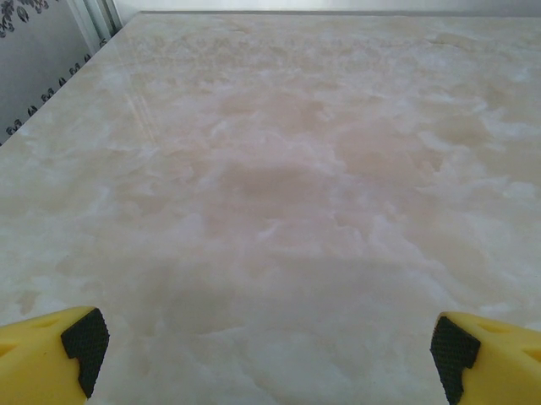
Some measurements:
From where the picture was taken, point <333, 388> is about 14.0 cm away.
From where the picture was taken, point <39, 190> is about 22.8 cm away.
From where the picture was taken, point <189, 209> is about 20.8 cm away.
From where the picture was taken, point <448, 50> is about 31.2 cm away.
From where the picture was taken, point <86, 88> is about 31.1 cm away.
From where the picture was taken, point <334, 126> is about 25.1 cm away.
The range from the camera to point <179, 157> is 24.0 cm.
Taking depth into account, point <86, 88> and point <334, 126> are 23.4 cm apart.
